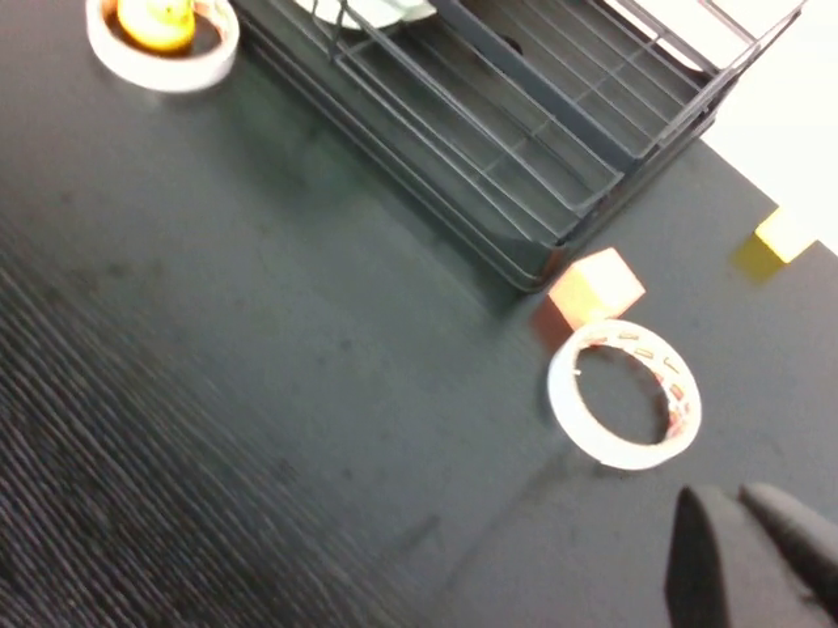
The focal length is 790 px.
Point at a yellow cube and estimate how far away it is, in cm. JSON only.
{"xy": [782, 236], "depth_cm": 62.7}
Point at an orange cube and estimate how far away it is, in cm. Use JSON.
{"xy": [592, 289], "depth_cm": 50.0}
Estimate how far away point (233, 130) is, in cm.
51.1
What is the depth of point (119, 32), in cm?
51.9
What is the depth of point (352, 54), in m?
0.56
